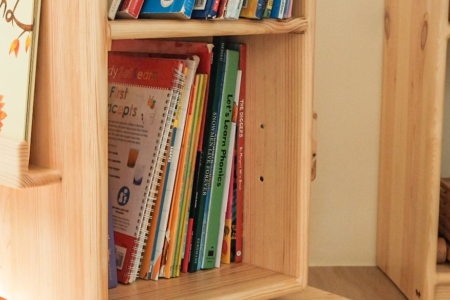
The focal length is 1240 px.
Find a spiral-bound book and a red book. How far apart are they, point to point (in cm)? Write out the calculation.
Spiral-bound book: pixel (137, 145), depth ≈ 154.6 cm
Red book: pixel (239, 165), depth ≈ 159.9 cm
Gap in the image plane ≈ 13.5 cm
Depth gap = 159.9 − 154.6 = 5.3 cm
Distance = √(gap in the image plane² + depth gap²) = √(13.5² + 5.3²) = 14.5 cm
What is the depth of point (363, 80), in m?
1.914
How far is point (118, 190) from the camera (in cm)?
156.1
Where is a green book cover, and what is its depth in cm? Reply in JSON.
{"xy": [220, 160], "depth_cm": 158.5}
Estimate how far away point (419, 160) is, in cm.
175.7
